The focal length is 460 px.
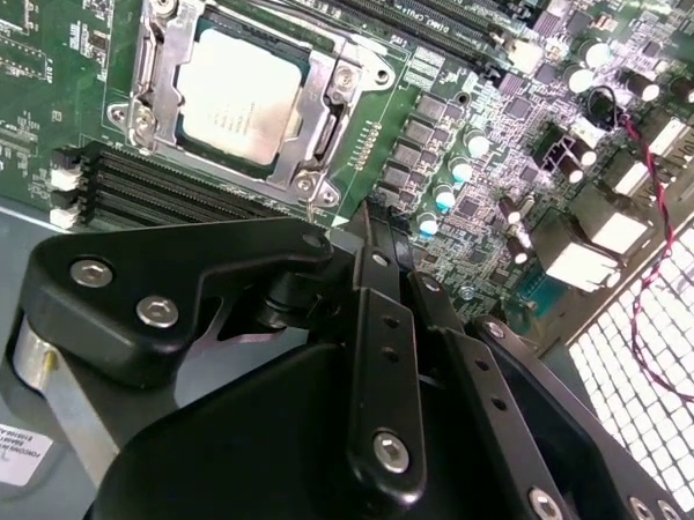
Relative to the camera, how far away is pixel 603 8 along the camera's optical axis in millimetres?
156

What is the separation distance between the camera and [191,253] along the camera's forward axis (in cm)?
8.8

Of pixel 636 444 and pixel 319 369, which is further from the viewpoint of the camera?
pixel 636 444

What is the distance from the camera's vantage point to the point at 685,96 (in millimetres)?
161

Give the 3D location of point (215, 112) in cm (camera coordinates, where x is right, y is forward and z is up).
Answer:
(-5.1, 17.7, 5.7)

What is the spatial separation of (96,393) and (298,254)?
2.03 inches

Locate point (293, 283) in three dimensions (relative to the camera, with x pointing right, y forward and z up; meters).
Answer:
(-0.013, 0.108, -0.006)

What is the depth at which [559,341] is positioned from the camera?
203 millimetres

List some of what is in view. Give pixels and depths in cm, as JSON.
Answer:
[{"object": "green board", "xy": [43, 64], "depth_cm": 17.8}, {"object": "cover", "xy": [326, 126], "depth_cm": 18.0}, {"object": "cpu", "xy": [241, 93], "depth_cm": 17.2}]

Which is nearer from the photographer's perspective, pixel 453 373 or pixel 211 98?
pixel 453 373

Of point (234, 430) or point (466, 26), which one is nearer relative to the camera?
point (234, 430)

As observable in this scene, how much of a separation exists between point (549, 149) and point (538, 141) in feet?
0.035

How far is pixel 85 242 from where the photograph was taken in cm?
7.7

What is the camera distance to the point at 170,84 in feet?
0.566

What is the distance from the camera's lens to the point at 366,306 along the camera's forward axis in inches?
3.68

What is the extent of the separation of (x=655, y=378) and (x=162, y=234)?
158mm

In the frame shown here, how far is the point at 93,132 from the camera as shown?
0.633 feet

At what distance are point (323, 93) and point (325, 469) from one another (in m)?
0.141
